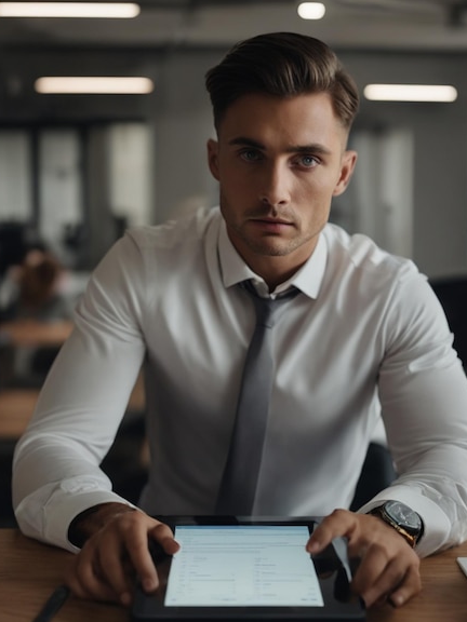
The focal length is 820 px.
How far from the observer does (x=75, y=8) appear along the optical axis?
216 inches

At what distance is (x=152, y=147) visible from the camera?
5.88m

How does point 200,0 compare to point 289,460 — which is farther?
point 200,0

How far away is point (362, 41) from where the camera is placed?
5677 mm

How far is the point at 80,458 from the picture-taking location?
130 cm

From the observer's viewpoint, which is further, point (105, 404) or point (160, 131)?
point (160, 131)

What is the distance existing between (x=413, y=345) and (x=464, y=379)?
116 millimetres

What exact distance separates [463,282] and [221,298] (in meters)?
1.16

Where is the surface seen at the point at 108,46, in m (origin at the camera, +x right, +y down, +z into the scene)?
(-0.87, -1.85, 5.77)

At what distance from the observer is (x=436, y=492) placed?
1.18m

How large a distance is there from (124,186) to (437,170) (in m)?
2.26

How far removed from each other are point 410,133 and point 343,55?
0.74m

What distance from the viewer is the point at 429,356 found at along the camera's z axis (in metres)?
1.46

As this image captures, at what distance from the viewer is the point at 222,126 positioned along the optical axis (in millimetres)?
1535

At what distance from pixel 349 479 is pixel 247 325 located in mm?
374

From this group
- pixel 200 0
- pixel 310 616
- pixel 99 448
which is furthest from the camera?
pixel 200 0

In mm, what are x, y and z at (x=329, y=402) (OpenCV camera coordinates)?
(181, 172, 1552)

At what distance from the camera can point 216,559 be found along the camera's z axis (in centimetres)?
93

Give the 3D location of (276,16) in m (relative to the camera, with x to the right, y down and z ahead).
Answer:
(0.28, -1.93, 5.41)

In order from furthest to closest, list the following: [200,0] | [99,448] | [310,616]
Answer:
1. [200,0]
2. [99,448]
3. [310,616]

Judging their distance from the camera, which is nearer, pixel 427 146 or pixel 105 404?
pixel 105 404

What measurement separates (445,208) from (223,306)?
4.69 m

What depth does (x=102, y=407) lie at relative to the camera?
1426 millimetres
